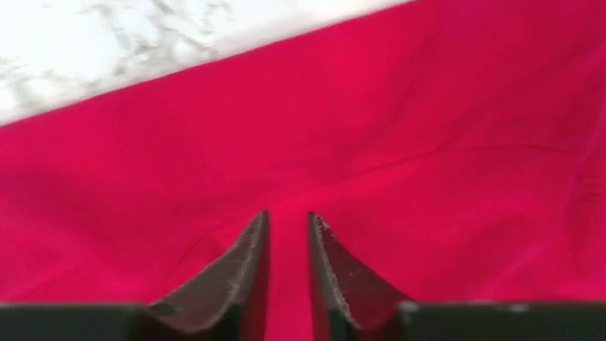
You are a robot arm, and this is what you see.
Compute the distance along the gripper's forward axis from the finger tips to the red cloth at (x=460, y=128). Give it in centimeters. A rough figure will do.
7 cm from the fingertips.

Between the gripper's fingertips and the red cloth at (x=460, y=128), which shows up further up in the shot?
The red cloth at (x=460, y=128) is further up in the shot.

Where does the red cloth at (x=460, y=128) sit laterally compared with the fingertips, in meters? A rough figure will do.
0.08 m to the right, roughly.

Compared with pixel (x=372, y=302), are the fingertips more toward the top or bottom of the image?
The fingertips are closer to the top edge than pixel (x=372, y=302).

